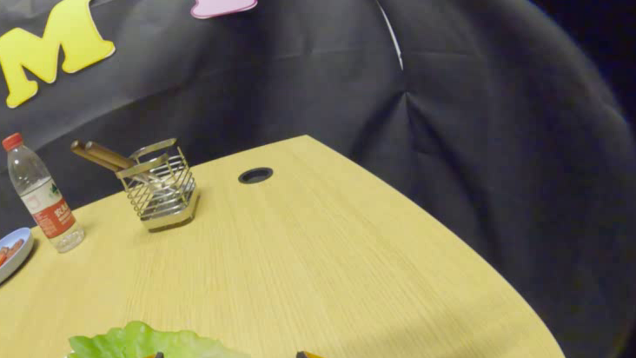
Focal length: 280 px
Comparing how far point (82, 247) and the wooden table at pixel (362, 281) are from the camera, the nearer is the wooden table at pixel (362, 281).
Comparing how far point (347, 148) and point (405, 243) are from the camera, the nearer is point (405, 243).
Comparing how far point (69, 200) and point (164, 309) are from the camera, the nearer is point (164, 309).
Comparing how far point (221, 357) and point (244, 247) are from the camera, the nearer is point (221, 357).
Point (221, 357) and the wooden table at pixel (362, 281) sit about 4.9 in from each other.
